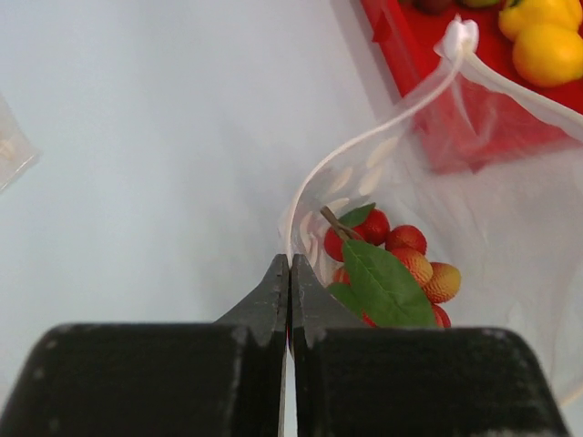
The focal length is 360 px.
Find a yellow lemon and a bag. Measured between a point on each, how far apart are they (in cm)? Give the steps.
Yellow lemon: pixel (547, 52), depth ~ 43.0 cm
Bag: pixel (488, 181), depth ~ 42.0 cm
Offset across the image ~ 17.8 cm
Depth offset = 43.0 - 42.0 = 1.0 cm
Distance = sqrt(offset across the image**2 + depth offset**2) = sqrt(17.8**2 + 1.0**2) = 17.8 cm
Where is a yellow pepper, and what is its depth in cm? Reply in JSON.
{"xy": [519, 14], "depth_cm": 46.1}
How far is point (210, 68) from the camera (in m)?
0.446
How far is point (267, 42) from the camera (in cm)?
47.1
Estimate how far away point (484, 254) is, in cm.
38.8
